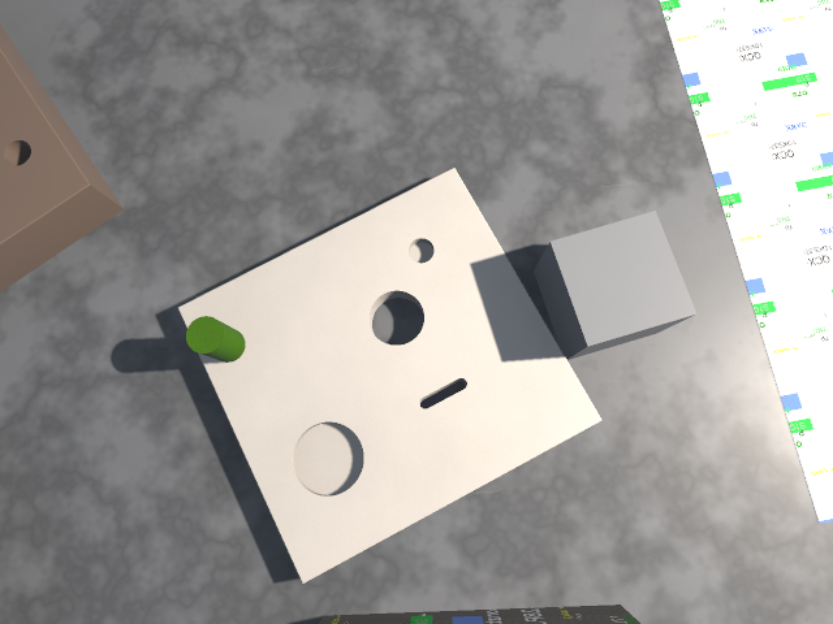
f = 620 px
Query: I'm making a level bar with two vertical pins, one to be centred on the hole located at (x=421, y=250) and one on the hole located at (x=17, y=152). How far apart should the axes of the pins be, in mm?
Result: About 184 mm
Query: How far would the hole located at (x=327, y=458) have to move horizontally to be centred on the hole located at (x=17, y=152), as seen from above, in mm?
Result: About 193 mm
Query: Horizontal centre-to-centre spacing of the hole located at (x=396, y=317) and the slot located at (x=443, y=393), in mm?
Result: About 39 mm
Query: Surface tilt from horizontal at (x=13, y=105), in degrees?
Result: About 0 deg
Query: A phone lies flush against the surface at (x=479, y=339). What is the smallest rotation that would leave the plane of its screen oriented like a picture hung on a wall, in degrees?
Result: About 90 deg
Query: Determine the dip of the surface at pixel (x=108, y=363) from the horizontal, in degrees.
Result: About 0 deg
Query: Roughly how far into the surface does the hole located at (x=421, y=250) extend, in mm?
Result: About 6 mm
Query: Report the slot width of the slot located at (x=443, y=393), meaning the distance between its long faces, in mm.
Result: About 5 mm
